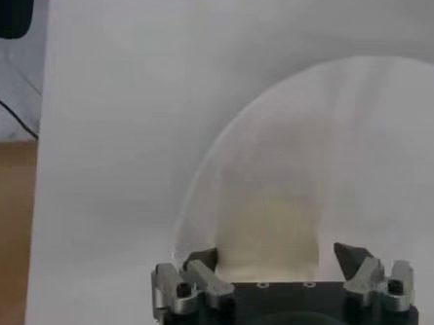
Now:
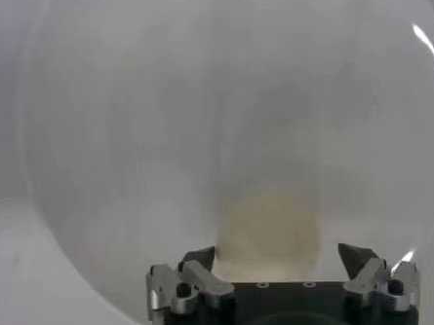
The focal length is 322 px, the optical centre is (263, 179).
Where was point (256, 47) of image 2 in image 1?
[367, 182]
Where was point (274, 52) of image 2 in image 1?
[382, 187]
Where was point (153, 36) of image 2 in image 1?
[283, 173]
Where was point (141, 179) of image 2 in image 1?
hidden
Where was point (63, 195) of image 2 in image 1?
hidden
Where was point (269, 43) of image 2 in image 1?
[379, 179]
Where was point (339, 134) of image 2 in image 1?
out of view
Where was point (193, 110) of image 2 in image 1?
[307, 236]
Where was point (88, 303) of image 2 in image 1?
out of view
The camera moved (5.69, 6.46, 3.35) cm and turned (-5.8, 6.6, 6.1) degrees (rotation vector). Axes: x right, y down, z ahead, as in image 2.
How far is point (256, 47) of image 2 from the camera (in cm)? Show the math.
Same point in image 1: (367, 182)
Lens distortion: small
With the camera's turn undone = (367, 182) rotated by (5.8, -6.6, -6.1) degrees = (326, 141)
Shift in y = 141 - 47 = 94 px
Pixels from centre = 141 - 179 = -38 px
Depth = (focal length × move down - pixels from centre × move ahead) / shift = (322 × 6.46 - (-38) × 3.35) / 94 = (2080.12 - (-127.3)) / 94 = 2207.42 / 94 = 23.5 cm
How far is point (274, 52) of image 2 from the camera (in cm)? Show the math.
Same point in image 1: (382, 187)
Lens distortion: small
With the camera's turn undone = (382, 187) rotated by (5.8, -6.6, -6.1) degrees = (340, 144)
Shift in y = 144 - 52 = 92 px
Pixels from centre = 144 - 179 = -35 px
Depth = (focal length × move down - pixels from centre × move ahead) / shift = (322 × 6.46 - (-35) × 3.35) / 92 = (2080.12 - (-117.25)) / 92 = 2197.37 / 92 = 23.9 cm
